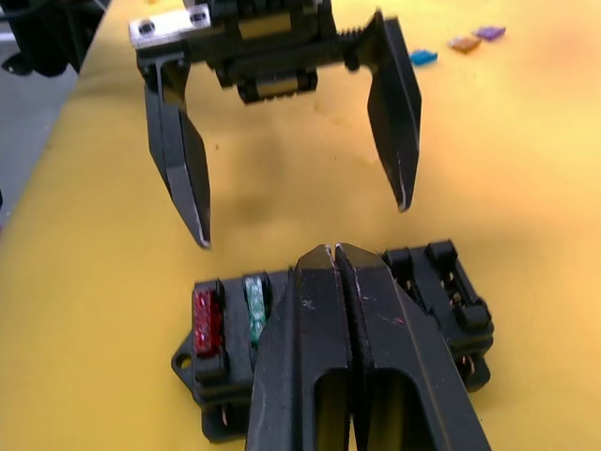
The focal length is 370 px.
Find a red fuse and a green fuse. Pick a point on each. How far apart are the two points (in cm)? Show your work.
Red fuse: at (208, 315), depth ≈ 11.6 cm
Green fuse: at (257, 315), depth ≈ 11.9 cm
Difference in the image plane ≈ 1.5 cm
Depth difference = 11.9 − 11.6 = 0.3 cm
Distance = √(difference in the image plane² + depth difference²) = √(1.5² + 0.3²) = 1.5 cm
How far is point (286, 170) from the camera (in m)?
0.189
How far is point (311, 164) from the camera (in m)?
0.190
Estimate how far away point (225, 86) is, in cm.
16.5
